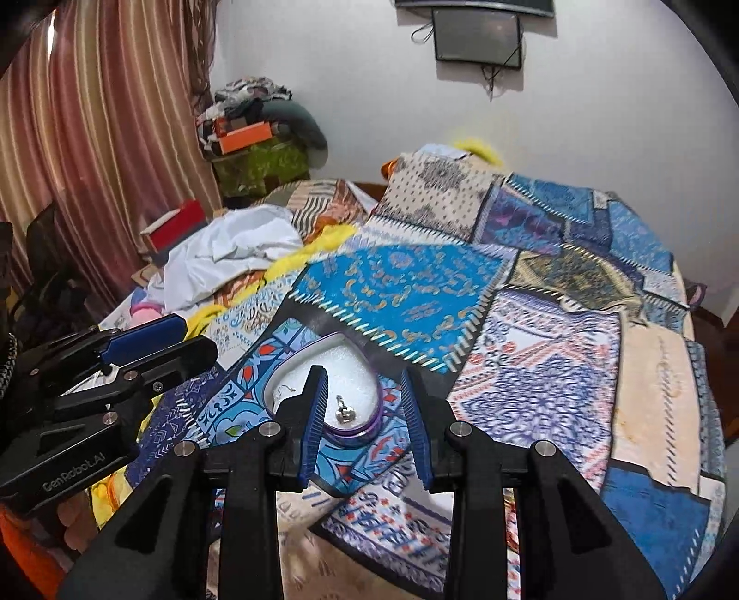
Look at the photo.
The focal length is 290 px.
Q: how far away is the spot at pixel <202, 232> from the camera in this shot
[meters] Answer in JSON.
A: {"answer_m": 0.771}
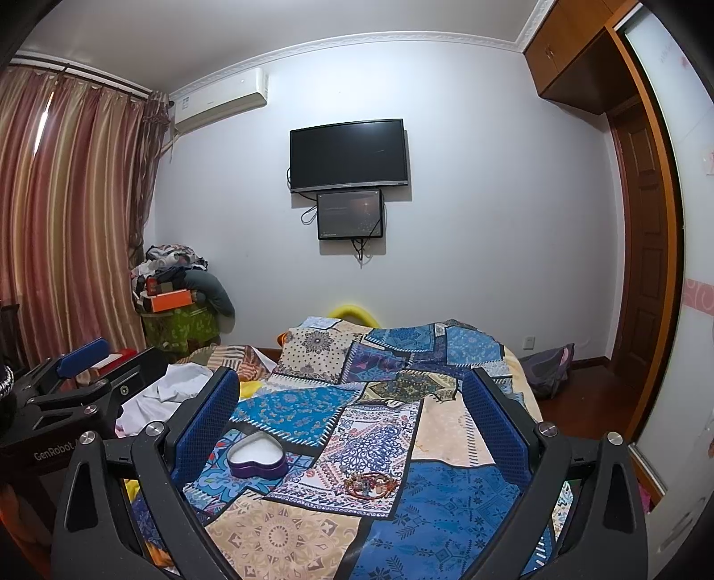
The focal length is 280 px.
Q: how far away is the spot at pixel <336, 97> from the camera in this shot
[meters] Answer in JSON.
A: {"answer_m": 1.511}
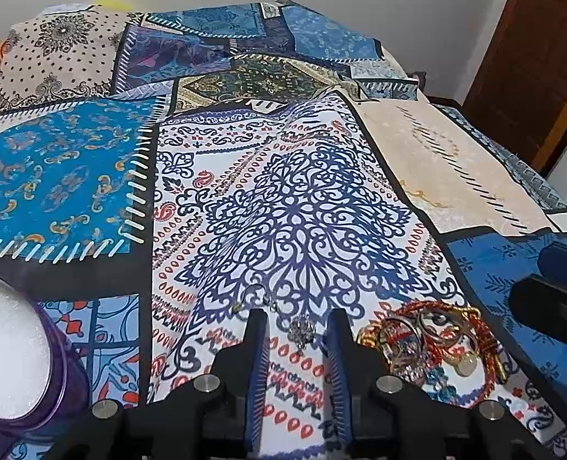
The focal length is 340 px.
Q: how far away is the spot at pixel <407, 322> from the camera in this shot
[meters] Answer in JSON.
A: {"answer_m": 0.132}
